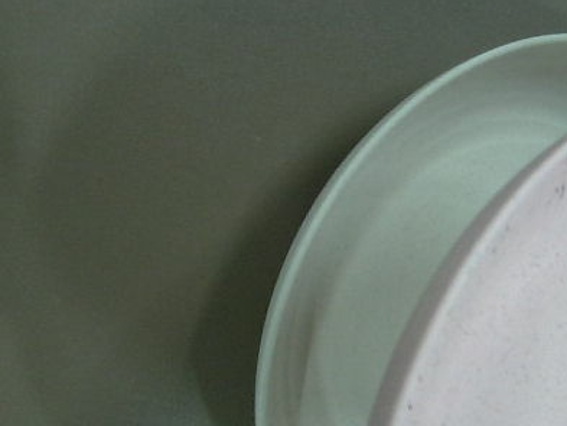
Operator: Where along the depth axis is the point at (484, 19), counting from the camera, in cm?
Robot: about 23 cm
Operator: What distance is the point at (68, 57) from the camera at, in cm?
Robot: about 19 cm
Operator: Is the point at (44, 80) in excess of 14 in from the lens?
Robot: no
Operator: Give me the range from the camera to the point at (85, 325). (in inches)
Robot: about 8 in
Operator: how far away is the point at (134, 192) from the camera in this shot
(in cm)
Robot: about 20 cm
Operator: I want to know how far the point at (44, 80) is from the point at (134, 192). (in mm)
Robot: about 39 mm
